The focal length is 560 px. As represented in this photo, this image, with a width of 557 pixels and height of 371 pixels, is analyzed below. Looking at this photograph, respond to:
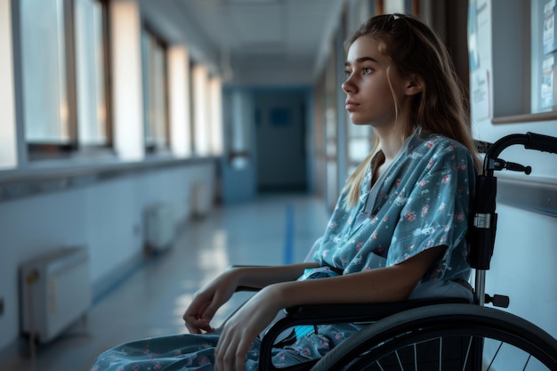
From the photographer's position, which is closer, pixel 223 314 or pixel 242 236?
pixel 223 314

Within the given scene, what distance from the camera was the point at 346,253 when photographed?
127 cm

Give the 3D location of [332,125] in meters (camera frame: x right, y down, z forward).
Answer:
(0.78, -0.87, 8.10)

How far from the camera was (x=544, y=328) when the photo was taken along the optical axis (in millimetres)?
1599

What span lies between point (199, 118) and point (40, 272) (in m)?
7.57

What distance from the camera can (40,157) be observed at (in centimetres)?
365

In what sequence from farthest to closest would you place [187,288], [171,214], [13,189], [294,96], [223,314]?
[294,96]
[171,214]
[187,288]
[223,314]
[13,189]

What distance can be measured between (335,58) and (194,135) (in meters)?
3.55

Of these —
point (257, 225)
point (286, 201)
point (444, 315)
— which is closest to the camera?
point (444, 315)

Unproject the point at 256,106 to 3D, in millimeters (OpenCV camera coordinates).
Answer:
(-620, -2254, 15953)

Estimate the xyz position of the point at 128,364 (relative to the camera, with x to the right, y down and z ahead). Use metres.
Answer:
(-0.28, 0.33, 1.04)

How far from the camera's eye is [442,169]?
114 centimetres

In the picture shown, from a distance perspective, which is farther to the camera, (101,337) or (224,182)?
(224,182)

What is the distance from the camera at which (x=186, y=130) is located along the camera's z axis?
28.5 feet

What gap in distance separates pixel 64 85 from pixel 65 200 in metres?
1.03

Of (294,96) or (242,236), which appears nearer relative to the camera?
(242,236)

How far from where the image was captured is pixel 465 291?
1.14 meters

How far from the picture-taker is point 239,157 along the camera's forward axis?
1234cm

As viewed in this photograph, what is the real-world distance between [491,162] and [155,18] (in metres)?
5.85

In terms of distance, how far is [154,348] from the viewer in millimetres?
1171

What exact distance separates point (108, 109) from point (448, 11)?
373 centimetres

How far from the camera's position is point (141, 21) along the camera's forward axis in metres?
5.63

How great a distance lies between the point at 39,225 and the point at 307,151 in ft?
37.8
